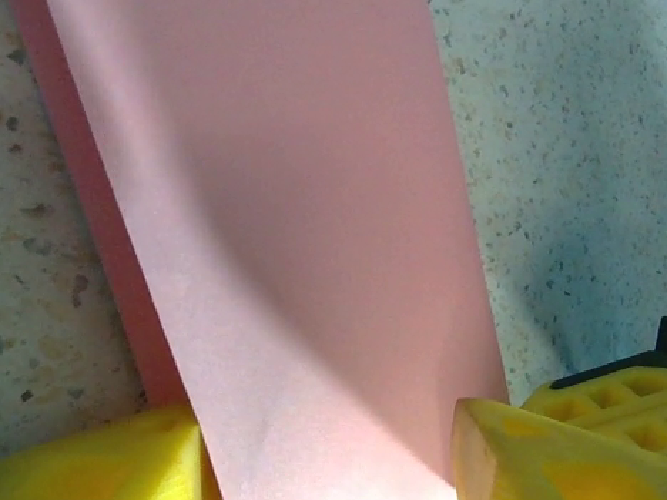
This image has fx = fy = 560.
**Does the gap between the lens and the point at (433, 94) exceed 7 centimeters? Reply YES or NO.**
YES.

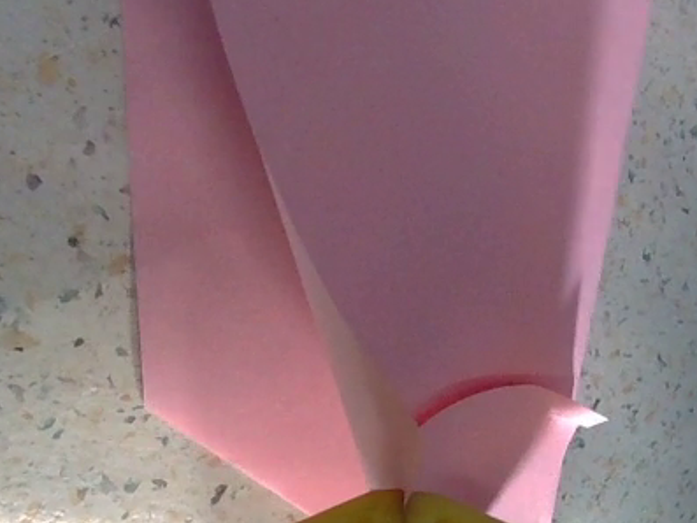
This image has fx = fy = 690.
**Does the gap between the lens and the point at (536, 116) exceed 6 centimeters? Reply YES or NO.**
YES.

